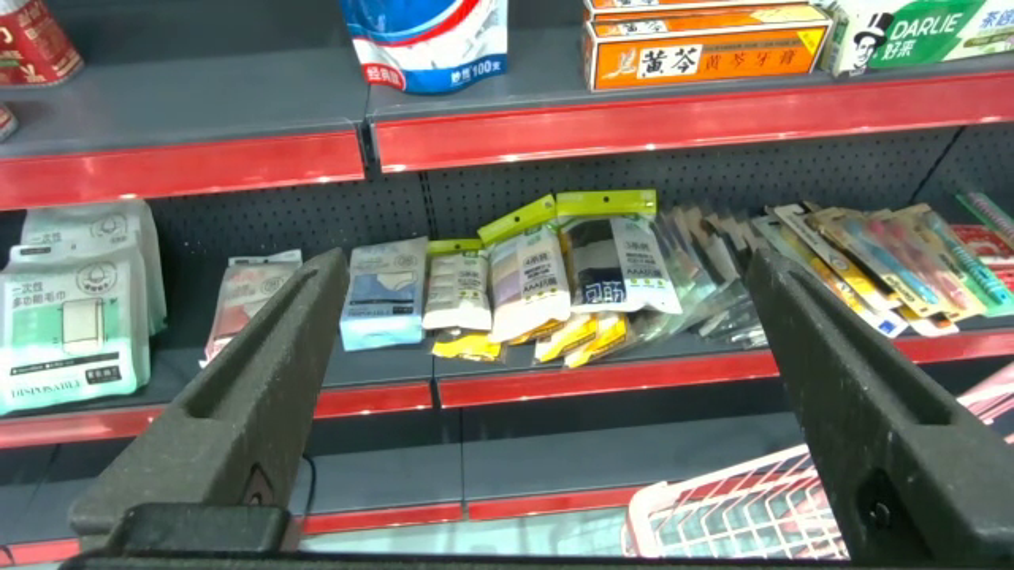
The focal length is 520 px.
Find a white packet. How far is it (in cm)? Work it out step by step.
Position in the image: (75, 355)
Edges: (64, 243), (77, 399)
Span in the image = sqrt((77 - 64)^2 + (399 - 243)^2) = 157 px
Physical span: about 23.3 cm
Depth = focal length * physical span / span in the image = 520 * 23.3 / 157 = 77.2 cm
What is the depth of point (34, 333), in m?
0.721
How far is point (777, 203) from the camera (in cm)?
91.0
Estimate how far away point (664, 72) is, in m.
0.399
